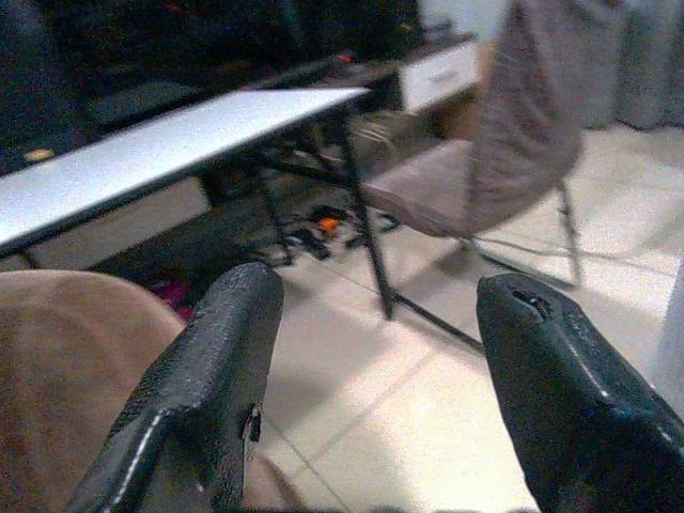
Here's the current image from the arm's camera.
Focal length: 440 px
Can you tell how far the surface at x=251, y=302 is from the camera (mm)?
About 79 mm.
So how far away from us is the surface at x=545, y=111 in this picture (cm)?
I'd say 80.6 cm.
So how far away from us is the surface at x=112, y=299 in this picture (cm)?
Close to 49.6 cm.
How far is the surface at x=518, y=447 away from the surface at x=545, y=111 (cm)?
It comes to 85.1 cm.
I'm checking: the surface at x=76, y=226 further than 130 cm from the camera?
No
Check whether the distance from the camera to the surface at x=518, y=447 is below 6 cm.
No
